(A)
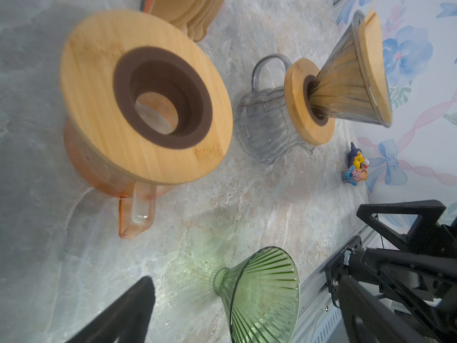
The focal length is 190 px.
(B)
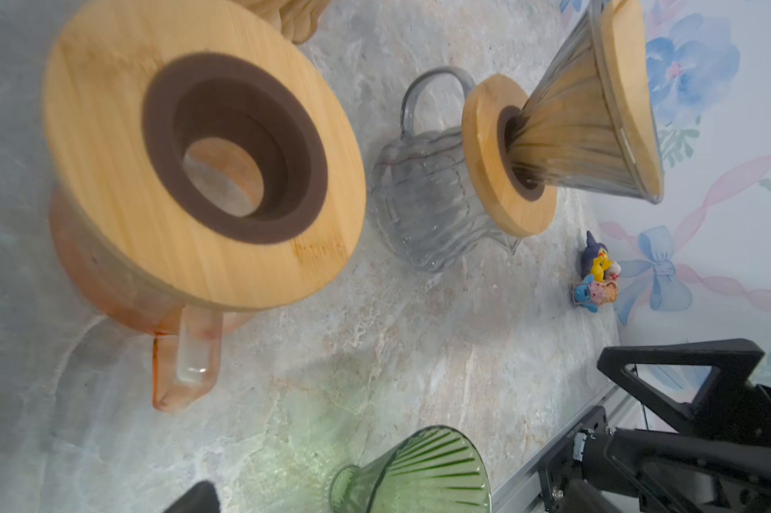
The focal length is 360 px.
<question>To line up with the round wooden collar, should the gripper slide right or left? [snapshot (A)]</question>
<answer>left</answer>
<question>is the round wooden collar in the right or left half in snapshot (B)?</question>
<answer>left</answer>
